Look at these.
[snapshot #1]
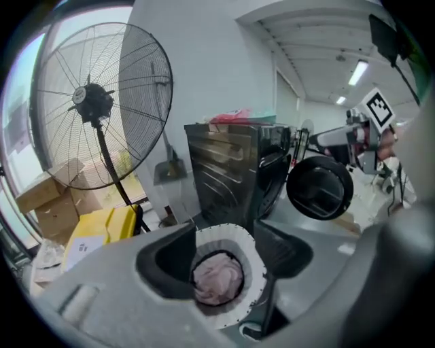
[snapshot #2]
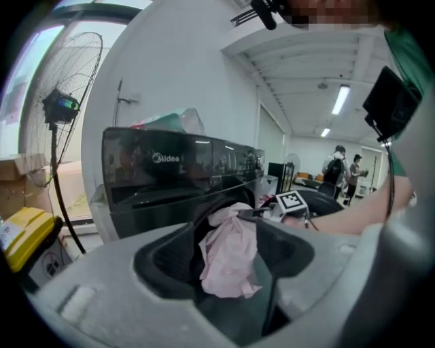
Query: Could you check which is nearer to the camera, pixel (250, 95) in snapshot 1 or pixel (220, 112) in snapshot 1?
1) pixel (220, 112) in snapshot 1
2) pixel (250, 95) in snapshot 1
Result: 1
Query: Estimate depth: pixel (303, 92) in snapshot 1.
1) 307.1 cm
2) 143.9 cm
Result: 1
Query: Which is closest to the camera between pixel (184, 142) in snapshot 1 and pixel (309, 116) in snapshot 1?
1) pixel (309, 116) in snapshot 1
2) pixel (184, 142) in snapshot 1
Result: 2
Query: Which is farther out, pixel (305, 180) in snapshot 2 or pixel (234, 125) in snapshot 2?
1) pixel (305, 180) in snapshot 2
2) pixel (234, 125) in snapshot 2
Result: 1
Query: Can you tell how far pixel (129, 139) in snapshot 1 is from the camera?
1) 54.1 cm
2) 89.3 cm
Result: 1
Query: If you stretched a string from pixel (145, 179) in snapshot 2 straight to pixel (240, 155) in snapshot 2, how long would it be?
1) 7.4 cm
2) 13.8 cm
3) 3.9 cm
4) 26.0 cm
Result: 4
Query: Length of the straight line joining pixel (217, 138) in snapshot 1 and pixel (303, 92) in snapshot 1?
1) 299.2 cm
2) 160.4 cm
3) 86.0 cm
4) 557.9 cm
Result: 4
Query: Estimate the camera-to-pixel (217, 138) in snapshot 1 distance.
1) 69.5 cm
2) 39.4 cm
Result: 2
